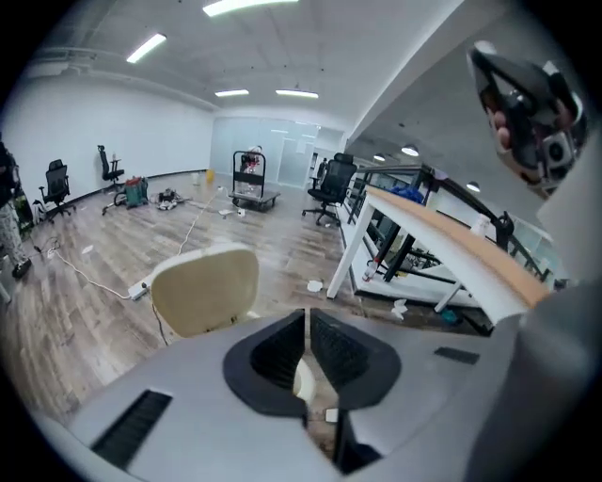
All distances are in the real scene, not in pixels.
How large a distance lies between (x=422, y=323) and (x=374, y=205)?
1.128 metres

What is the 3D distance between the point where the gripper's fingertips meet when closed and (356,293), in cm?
112.2

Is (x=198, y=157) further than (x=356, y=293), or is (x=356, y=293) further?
(x=198, y=157)

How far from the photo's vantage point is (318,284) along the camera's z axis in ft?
3.599

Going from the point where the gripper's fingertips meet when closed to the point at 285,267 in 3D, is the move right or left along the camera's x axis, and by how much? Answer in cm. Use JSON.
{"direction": "left", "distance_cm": 15.5}

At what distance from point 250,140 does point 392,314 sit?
620.6 centimetres

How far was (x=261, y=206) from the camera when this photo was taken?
2.173 m

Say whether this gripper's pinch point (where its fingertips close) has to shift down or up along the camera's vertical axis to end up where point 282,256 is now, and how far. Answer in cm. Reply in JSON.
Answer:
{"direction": "down", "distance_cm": 11.0}

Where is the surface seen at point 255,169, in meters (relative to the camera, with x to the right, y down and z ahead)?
(-0.712, -1.040, 1.953)

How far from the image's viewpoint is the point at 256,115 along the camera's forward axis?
13.512 ft

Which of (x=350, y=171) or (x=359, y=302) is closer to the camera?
(x=359, y=302)

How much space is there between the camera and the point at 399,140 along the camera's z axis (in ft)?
13.971

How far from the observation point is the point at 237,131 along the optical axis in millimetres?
4393

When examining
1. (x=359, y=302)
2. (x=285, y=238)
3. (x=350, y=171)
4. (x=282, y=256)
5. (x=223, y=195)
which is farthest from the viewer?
(x=223, y=195)

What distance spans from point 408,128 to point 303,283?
553.3cm

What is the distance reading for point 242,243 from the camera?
1321 mm

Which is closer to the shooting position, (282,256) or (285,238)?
(282,256)

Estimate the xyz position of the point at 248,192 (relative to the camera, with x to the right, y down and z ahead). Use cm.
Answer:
(-85.1, -73.4, 210.0)

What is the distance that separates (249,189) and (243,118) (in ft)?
15.055

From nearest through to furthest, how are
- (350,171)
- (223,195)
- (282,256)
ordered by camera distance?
(282,256) < (350,171) < (223,195)

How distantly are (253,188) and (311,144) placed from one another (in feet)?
11.924

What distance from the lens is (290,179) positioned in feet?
16.509

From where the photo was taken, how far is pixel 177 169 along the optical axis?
144.43 inches

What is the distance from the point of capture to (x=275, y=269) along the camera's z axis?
1.129 m

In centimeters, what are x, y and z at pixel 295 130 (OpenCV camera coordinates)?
(-24.5, -381.7, 427.0)

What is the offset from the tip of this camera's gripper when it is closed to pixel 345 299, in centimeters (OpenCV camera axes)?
(32.0, 41.2, 90.2)

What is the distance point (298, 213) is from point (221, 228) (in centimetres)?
137.7
